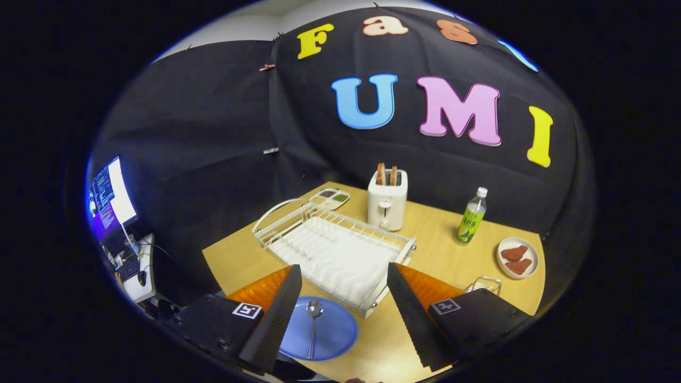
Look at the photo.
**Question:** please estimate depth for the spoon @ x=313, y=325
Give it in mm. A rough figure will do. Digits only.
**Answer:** 253

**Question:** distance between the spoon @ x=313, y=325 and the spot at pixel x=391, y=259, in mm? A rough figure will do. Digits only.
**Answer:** 277

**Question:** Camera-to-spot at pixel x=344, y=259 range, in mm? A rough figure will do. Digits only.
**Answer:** 444

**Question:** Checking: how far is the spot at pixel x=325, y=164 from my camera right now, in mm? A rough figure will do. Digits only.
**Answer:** 955

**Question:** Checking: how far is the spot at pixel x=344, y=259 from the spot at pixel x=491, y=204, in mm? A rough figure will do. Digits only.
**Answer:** 657

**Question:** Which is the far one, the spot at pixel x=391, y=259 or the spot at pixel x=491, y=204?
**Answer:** spot at pixel x=491, y=204

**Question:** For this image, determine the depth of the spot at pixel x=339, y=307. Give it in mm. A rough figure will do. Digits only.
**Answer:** 298

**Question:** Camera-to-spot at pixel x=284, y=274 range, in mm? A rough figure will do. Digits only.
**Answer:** 117

